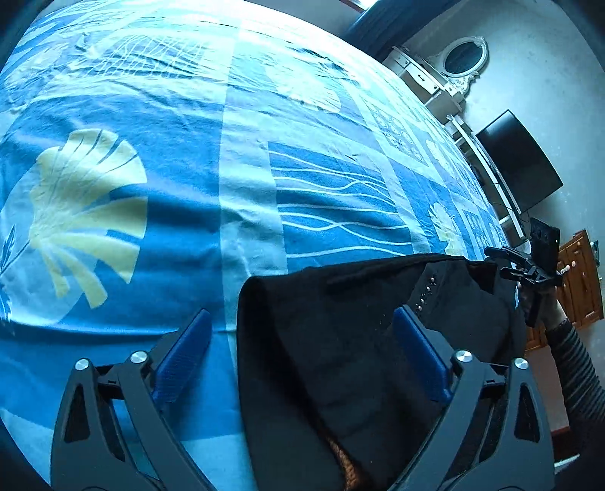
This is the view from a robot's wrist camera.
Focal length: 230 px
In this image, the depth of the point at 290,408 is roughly 9.4 cm.
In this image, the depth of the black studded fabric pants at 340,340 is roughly 12.2 cm.
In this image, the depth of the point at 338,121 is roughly 27.2 cm.
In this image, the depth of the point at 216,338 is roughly 10.1 cm.
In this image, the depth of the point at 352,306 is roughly 13.8 cm.
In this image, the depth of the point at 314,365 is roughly 10.6 cm.
